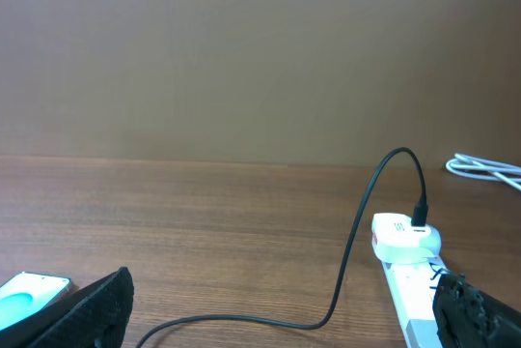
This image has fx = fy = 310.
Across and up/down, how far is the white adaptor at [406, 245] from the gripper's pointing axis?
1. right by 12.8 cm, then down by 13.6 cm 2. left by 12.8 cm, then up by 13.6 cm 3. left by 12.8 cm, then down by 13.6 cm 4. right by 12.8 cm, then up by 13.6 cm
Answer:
1
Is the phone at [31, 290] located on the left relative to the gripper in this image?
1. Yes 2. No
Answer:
1
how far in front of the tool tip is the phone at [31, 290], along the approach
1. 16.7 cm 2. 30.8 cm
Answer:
1
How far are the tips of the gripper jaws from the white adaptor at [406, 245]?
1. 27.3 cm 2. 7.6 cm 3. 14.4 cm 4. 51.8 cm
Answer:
1
